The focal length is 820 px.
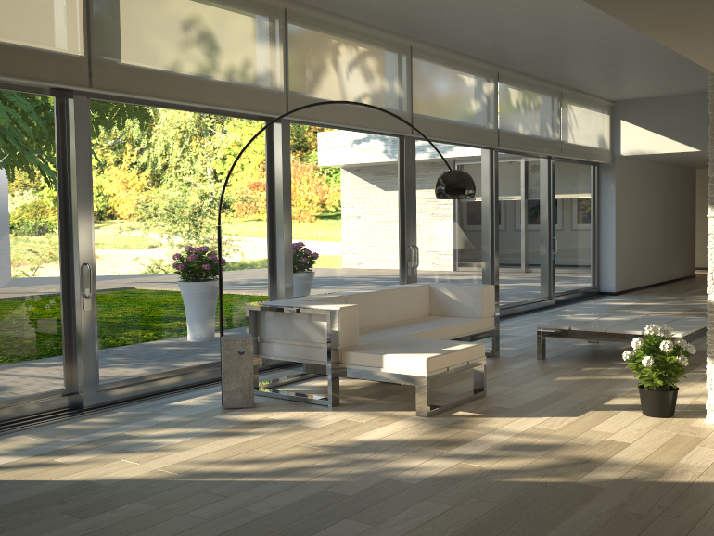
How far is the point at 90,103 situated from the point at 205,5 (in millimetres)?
1205

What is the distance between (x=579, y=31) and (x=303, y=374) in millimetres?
4356

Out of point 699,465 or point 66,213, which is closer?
point 699,465

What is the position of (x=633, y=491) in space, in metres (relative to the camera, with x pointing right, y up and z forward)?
(1.23, -1.00, 3.64)

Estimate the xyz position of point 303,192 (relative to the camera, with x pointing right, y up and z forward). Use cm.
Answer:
(-46, 65, 706)

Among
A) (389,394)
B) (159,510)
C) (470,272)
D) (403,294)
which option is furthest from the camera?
(470,272)

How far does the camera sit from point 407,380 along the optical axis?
5.16 metres

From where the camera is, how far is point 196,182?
621 cm

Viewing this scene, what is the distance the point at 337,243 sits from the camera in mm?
7448

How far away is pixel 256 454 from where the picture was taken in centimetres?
434

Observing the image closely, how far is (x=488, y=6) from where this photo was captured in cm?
702

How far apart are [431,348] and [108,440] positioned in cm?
211

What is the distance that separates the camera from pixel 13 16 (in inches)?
191

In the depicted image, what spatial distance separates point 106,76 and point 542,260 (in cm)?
729

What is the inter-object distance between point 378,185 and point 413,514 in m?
4.89

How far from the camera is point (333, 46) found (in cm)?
724

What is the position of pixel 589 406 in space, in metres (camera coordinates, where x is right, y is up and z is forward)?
(1.51, -0.90, 5.31)

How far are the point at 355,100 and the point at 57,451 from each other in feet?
13.9

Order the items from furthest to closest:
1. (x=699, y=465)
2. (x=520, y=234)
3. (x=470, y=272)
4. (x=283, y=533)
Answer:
1. (x=520, y=234)
2. (x=470, y=272)
3. (x=699, y=465)
4. (x=283, y=533)

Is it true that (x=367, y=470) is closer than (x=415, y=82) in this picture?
Yes

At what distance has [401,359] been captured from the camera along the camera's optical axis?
5.19 meters

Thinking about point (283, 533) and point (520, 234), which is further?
point (520, 234)

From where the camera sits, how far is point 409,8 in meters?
7.09
